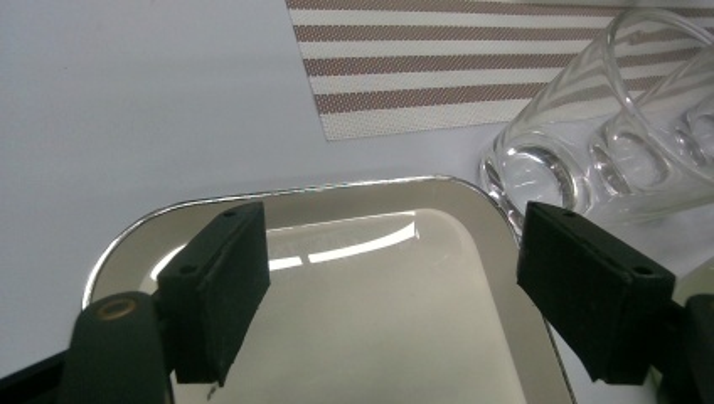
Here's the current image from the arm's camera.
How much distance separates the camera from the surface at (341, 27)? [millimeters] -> About 202mm
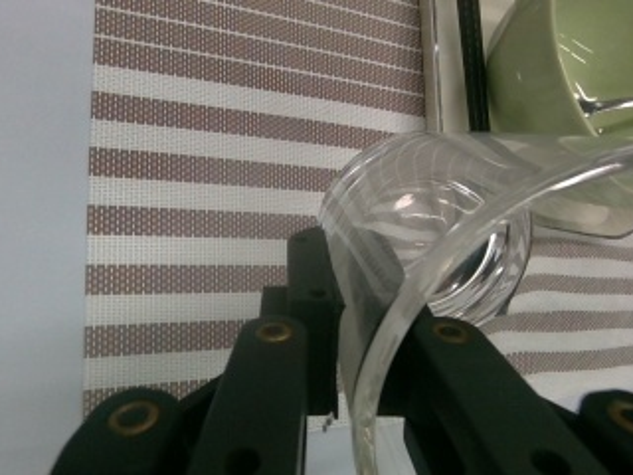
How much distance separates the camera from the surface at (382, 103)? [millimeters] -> About 220mm
